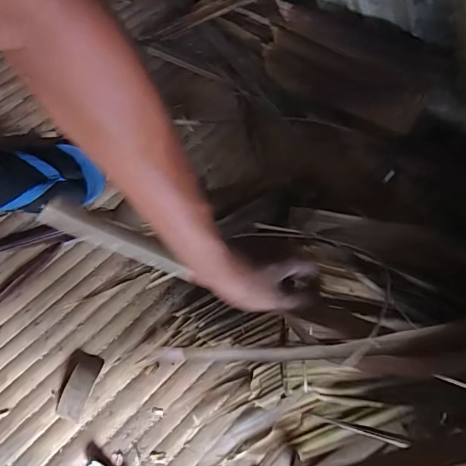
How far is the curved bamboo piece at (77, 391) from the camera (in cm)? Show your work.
Edges: (89, 353), (61, 418)
Actual size: about 8.3 cm
Size in the image = sqrt((89 - 61)^2 + (418 - 353)^2) = 71 px
Focal length: about 420 px
Depth = focal length * actual size / size in the image = 420 * 8.3 / 71 = 49.1 cm
